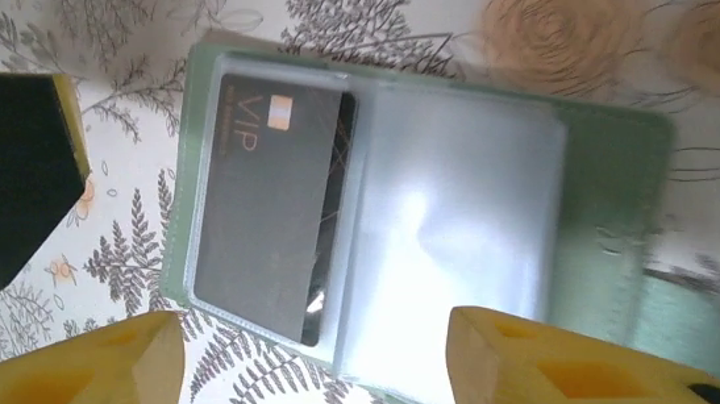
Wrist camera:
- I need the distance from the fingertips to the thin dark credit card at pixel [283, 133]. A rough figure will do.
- From the end effector fingertips to the thin dark credit card at pixel [283, 133] it is 0.09 metres.
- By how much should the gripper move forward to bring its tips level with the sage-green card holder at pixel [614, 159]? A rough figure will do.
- Along the gripper's pointing direction, the sage-green card holder at pixel [614, 159] lies ahead of the fingertips by 0.05 metres.
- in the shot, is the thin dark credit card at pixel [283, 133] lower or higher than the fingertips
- The thin dark credit card at pixel [283, 133] is higher in the shot.
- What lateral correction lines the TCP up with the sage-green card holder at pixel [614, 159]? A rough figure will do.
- To be in line with the sage-green card holder at pixel [614, 159], the fingertips should slide 0.08 metres right.
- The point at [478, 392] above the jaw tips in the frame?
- No.
